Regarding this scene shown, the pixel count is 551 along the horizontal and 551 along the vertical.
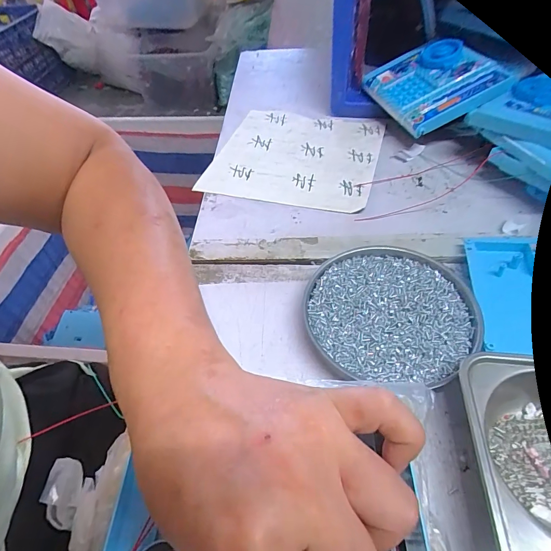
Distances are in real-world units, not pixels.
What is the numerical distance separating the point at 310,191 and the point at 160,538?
35.4cm

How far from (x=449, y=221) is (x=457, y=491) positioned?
255 millimetres

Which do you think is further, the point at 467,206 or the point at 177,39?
the point at 177,39

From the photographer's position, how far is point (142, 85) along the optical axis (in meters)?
2.00

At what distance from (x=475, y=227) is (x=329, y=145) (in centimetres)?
22.1

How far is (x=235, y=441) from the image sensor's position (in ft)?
0.45

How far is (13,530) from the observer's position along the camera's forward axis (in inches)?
9.81

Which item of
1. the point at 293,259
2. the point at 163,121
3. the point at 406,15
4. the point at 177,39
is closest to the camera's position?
the point at 293,259

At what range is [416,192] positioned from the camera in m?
0.42

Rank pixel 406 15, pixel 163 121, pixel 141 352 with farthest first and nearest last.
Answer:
pixel 163 121
pixel 406 15
pixel 141 352

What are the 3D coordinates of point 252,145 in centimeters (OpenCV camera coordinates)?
(-3.3, -18.3, 51.4)

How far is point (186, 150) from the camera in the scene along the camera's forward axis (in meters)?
1.18

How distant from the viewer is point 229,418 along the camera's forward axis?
0.482 feet

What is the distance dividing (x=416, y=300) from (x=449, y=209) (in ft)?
0.48

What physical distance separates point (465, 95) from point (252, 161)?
269 mm

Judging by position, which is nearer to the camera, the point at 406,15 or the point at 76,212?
the point at 76,212

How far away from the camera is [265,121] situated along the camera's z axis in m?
0.55

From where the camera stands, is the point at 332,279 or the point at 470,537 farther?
the point at 332,279

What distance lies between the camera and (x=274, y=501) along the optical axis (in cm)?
12.0

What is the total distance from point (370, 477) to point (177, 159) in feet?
4.04

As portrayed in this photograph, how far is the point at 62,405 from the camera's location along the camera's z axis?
1.099 ft

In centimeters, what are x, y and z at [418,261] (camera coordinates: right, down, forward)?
(12.9, -1.3, 32.8)

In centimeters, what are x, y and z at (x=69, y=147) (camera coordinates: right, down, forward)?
(-14.5, -9.0, 25.5)
